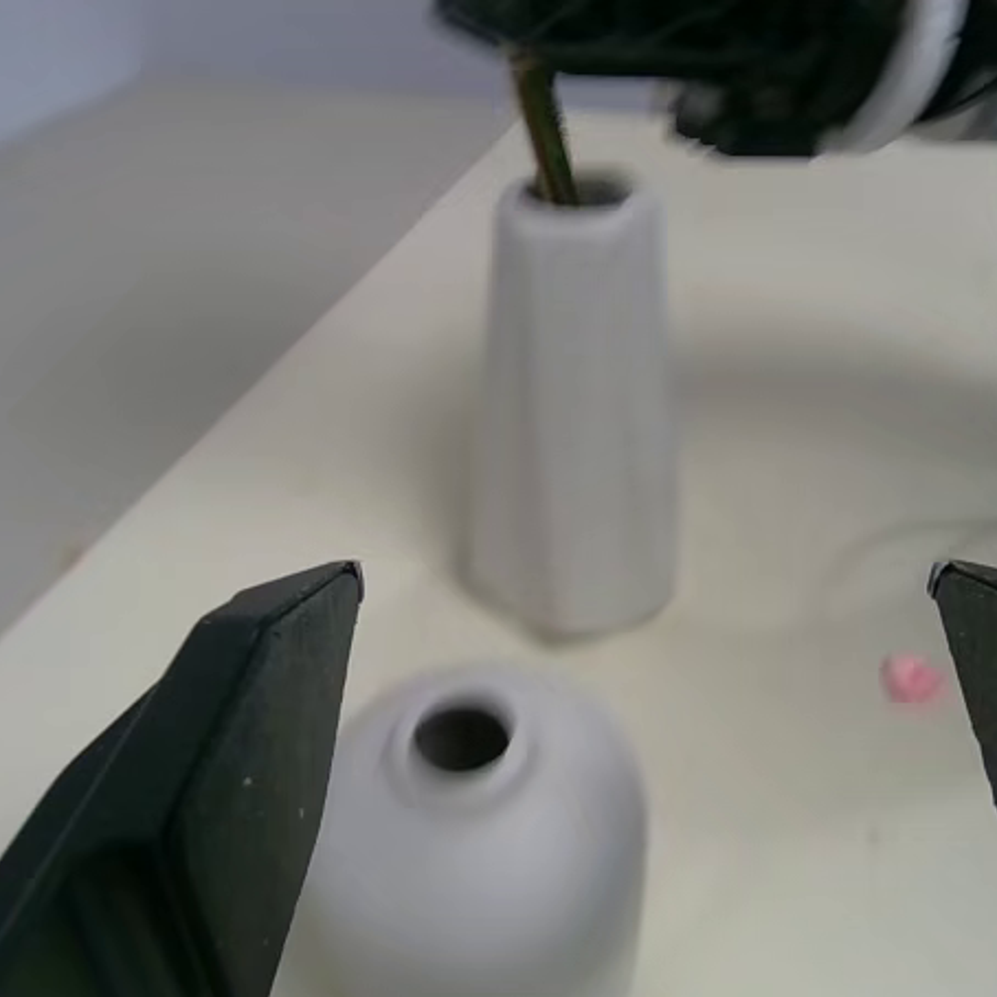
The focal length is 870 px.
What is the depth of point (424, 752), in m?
0.16
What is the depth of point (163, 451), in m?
0.38
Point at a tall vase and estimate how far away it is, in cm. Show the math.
Position in the image: (574, 547)
Edges: (569, 636), (581, 179)
Size in the image = sqrt((581 - 569)**2 + (636 - 179)**2) = 457 px
True size ~ 14.0 cm
Depth = focal length * true size / size in the image = 870 * 14.0 / 457 = 26.7 cm
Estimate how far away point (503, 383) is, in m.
0.25
